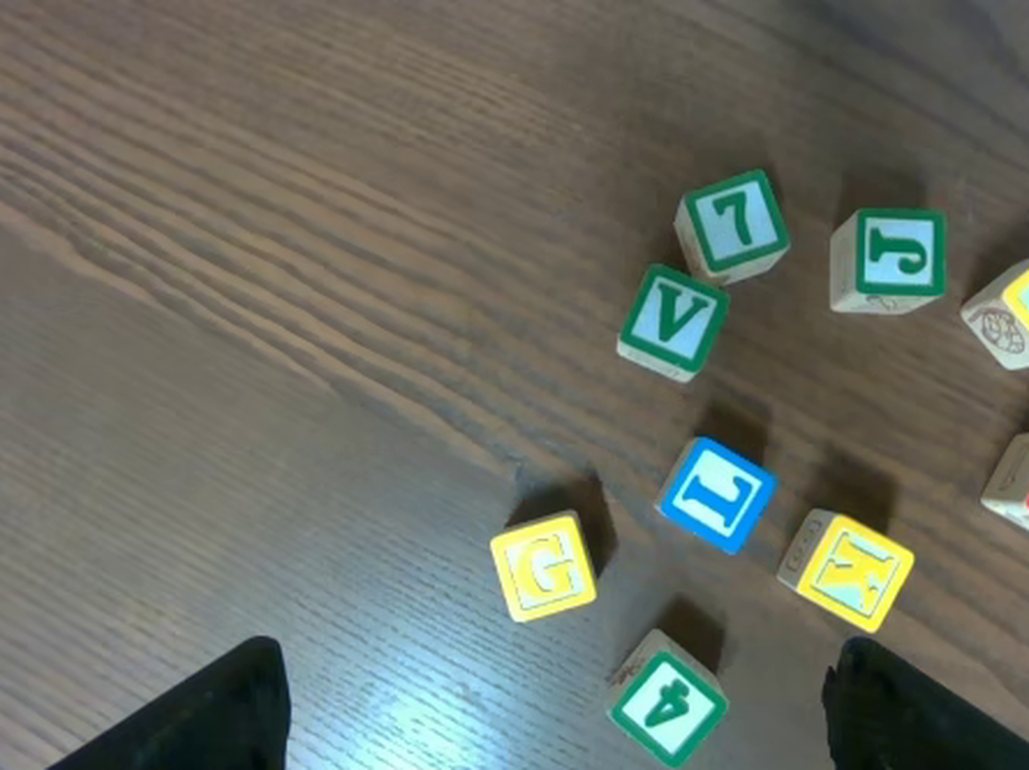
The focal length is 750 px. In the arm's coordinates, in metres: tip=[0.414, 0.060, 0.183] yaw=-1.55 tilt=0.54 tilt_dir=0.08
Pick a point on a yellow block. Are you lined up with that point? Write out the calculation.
Yellow block: at (542, 565)
Spot straight below the gripper: (564, 557)
Error right in the picture ~ -0.007 m
Error up in the picture ~ -0.003 m
Picture right, in the arm's axes = (cos(yaw), sin(yaw)) = (cos(-1.55), sin(-1.55)) = (0.021, -1.000)
Picture up, in the arm's axes = (-sin(yaw), cos(yaw)) = (1.000, 0.021)
Move = error right * picture right + error up * picture up = -0.007 * (0.021, -1.000) + (-0.003) * (1.000, 0.021) = (-0.003, 0.007) m
Goal = tip + move = (0.414, 0.060) + (-0.003, 0.007) = (0.411, 0.067) m
Distance to move = sqrt((-0.003)**2 + 0.007**2) = 0.008 m
Lined up (within 0.02 m)? 0.008 < 0.02, so yes
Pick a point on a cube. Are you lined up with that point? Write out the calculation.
Cube: at (727, 220)
Spot straight below the gripper: (564, 557)
Error right in the picture ~ 0.055 m
Error up in the picture ~ 0.115 m
Picture right, in the arm's axes = (cos(yaw), sin(yaw)) = (cos(-1.55), sin(-1.55)) = (0.021, -1.000)
Picture up, in the arm's axes = (-sin(yaw), cos(yaw)) = (1.000, 0.021)
Move = error right * picture right + error up * picture up = 0.055 * (0.021, -1.000) + 0.115 * (1.000, 0.021) = (0.116, -0.053) m
Goal = tip + move = (0.414, 0.060) + (0.116, -0.053) = (0.530, 0.007) m
Distance to move = sqrt(0.116**2 + (-0.053)**2) = 0.128 m
Lined up (within 0.02 m)? 0.128 >= 0.02, so no
